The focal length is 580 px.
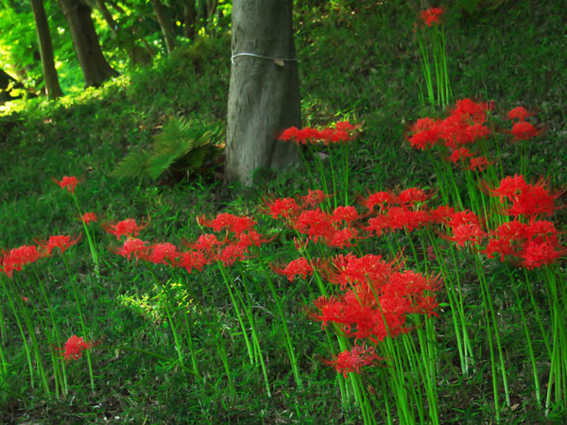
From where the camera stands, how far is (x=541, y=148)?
14.1ft

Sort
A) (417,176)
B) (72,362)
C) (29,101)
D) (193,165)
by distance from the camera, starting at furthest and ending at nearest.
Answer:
(29,101)
(193,165)
(417,176)
(72,362)

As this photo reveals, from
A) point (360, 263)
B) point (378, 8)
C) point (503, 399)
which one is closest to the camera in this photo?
point (360, 263)

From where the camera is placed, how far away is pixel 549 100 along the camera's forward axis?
15.8 ft

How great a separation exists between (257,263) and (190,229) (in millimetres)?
841

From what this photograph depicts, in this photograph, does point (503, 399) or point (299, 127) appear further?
point (299, 127)

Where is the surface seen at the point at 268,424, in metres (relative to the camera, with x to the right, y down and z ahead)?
(-0.06, 0.93, 2.55)

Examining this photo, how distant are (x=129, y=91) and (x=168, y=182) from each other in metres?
2.96

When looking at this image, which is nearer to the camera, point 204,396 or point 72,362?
point 204,396

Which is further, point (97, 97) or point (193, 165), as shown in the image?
point (97, 97)

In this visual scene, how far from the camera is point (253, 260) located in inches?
161

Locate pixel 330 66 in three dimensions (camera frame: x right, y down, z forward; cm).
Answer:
(55, -171, 678)

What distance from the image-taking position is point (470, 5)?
603 centimetres

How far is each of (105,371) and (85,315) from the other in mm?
746

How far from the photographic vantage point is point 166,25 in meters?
10.8

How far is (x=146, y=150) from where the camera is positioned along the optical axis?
618 centimetres

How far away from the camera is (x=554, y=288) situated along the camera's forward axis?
2.07 meters

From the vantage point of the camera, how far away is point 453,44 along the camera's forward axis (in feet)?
20.1

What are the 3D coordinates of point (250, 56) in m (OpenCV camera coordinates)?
(-0.29, -1.38, 5.13)

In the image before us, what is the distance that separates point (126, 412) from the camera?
2.69 metres

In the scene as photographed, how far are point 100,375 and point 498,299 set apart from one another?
2.16 meters

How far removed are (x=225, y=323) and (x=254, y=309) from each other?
20 cm

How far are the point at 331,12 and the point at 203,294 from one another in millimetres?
5356
